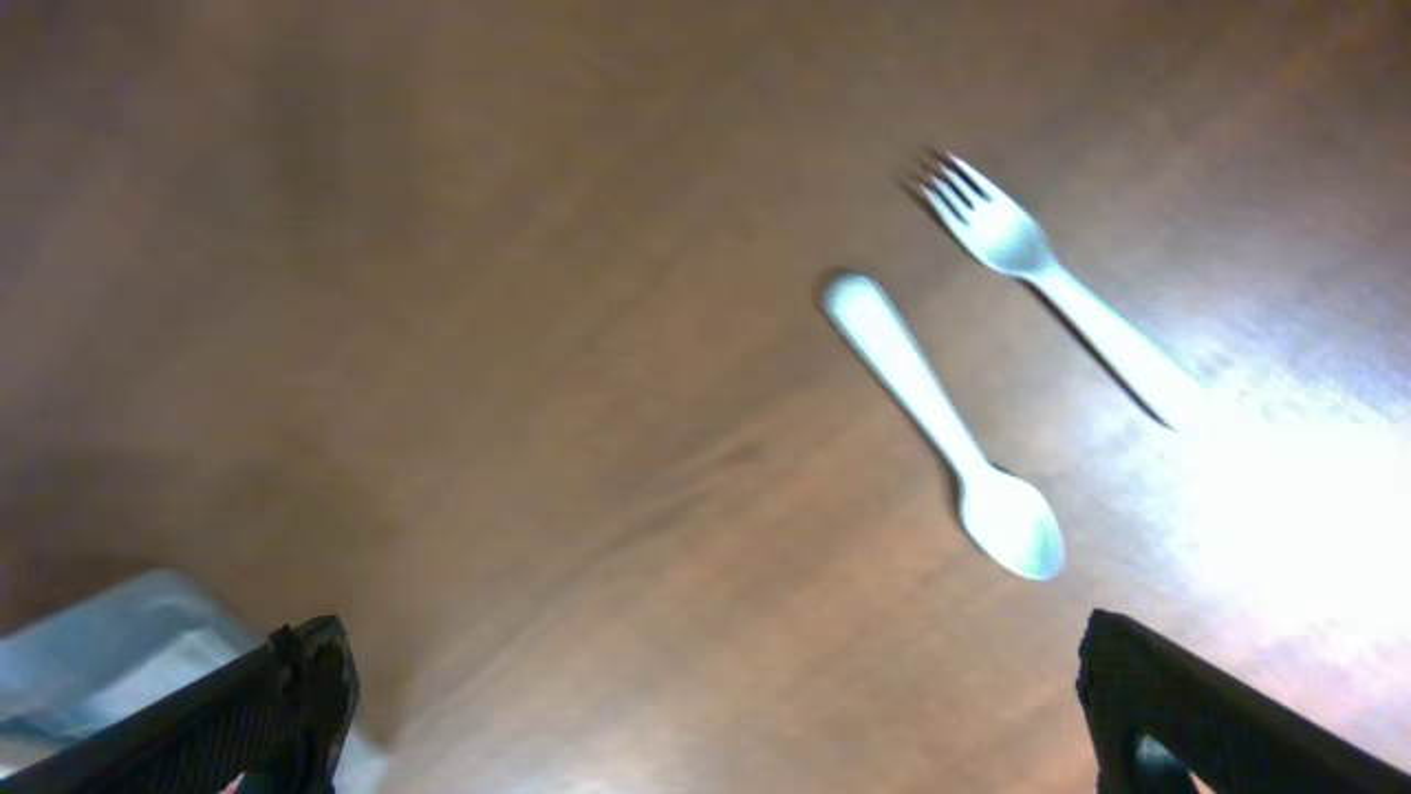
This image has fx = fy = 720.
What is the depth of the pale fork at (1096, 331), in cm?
30.7
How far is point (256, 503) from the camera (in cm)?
36.3
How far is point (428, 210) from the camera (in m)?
0.32
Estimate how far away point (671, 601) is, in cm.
35.3
